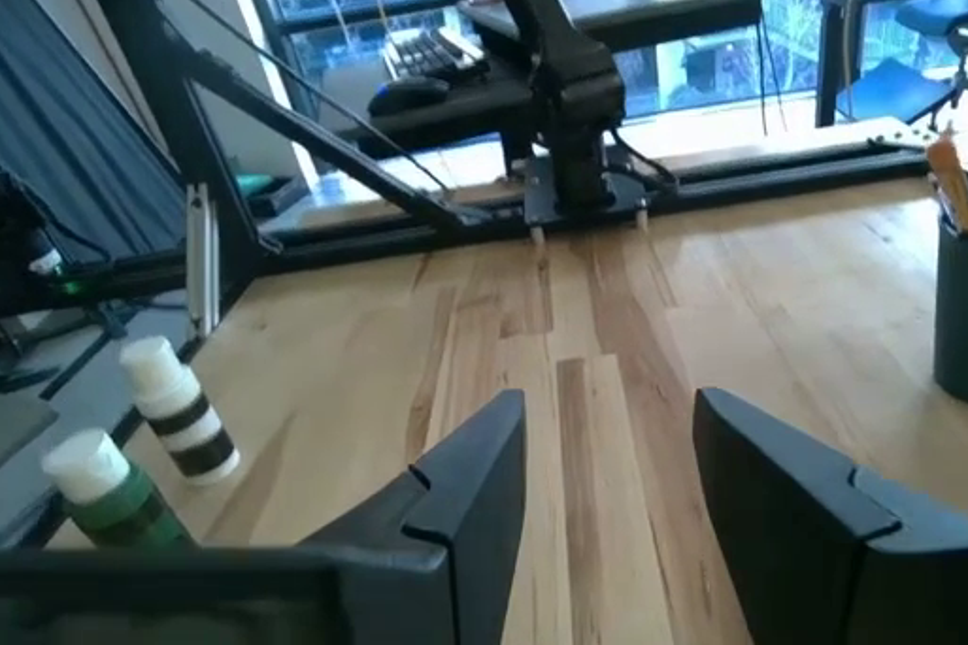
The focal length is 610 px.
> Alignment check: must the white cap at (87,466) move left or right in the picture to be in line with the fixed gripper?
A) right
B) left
A) right
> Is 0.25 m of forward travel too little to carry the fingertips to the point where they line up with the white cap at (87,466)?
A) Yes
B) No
B) No
